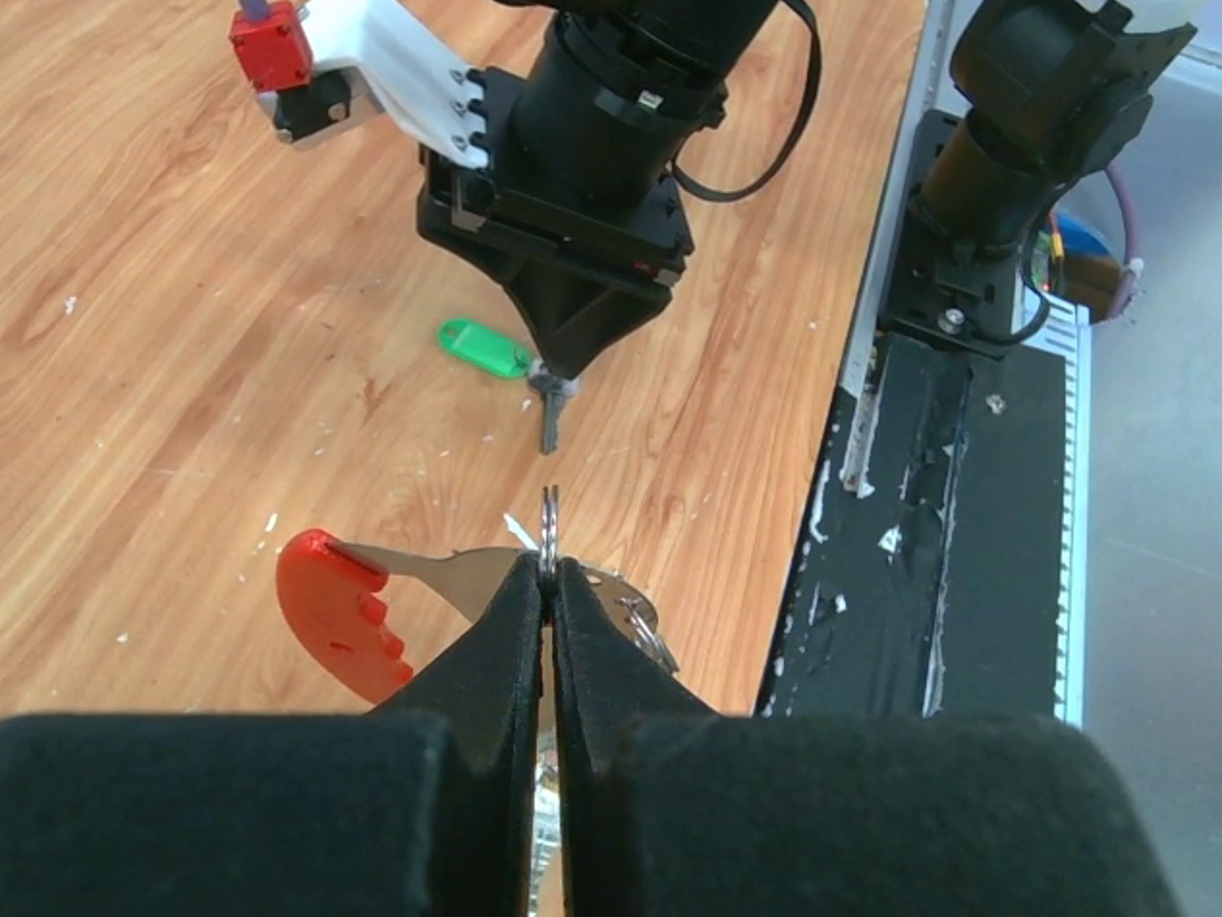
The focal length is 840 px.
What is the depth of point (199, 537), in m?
0.339
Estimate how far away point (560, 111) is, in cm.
26.6
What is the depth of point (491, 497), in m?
0.366
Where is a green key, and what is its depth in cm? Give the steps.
Pixel: (472, 342)
Opposite edges: (440, 327), (526, 368)
Size in pixels = √((526 − 440)² + (368 − 327)²) = 95 px
Actual size ≈ 4.7 cm
Distance from the camera = focal length × actual size ÷ size in pixels = 840 × 4.7 ÷ 95 = 41.6 cm
